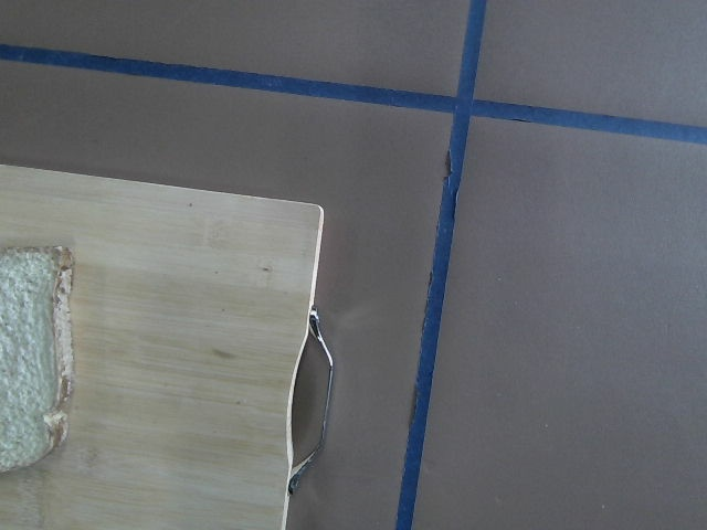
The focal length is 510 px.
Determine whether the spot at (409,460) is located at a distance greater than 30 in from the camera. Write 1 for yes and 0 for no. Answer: 0
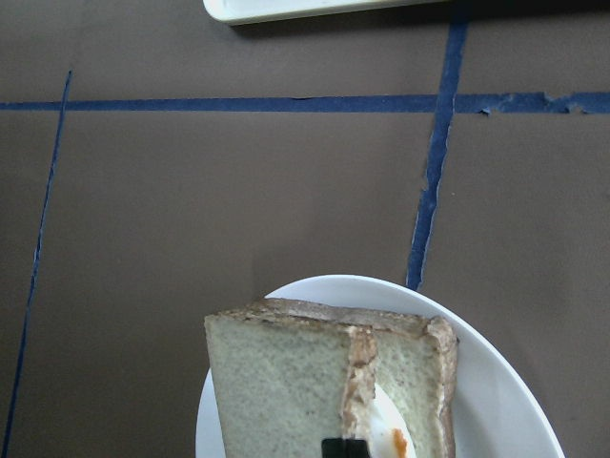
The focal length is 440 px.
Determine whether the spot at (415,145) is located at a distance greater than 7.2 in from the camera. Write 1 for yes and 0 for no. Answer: 1
